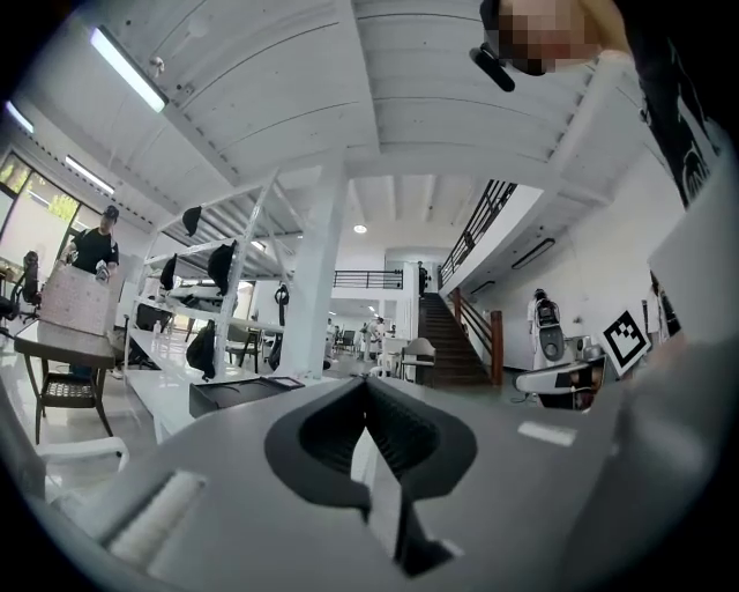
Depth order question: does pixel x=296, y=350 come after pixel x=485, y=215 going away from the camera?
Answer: No
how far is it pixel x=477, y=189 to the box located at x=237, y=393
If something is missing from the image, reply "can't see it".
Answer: 666 cm
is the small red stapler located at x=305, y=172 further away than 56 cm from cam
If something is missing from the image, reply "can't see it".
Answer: can't see it
